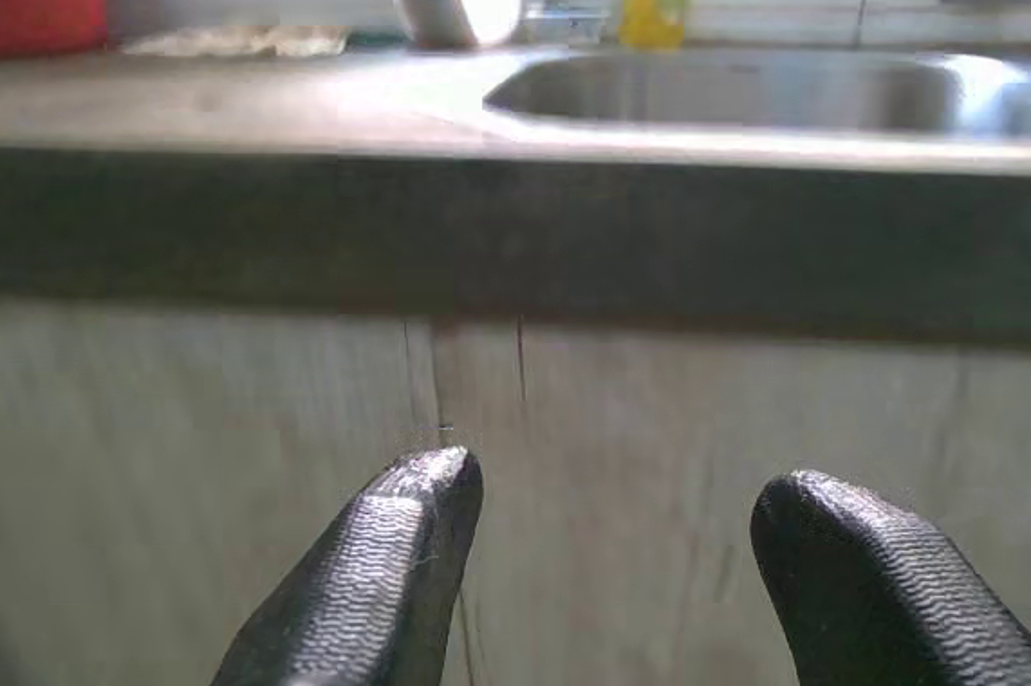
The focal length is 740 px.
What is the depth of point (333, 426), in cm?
44.1
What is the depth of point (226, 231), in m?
0.358
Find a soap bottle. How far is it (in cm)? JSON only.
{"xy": [654, 8], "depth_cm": 74.4}
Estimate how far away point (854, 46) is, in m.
0.798
